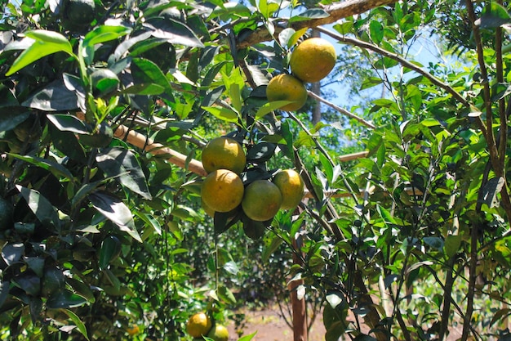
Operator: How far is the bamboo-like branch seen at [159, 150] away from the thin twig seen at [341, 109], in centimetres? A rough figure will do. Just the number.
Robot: 48
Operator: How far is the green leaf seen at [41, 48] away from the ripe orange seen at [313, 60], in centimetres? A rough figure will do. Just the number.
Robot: 41
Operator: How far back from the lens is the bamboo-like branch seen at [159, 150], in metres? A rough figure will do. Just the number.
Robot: 1.55
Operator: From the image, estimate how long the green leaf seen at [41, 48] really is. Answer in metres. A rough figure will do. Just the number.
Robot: 0.08
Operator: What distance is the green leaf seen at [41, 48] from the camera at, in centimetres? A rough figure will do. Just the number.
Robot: 88
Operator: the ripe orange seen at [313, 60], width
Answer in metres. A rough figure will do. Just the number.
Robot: 0.07
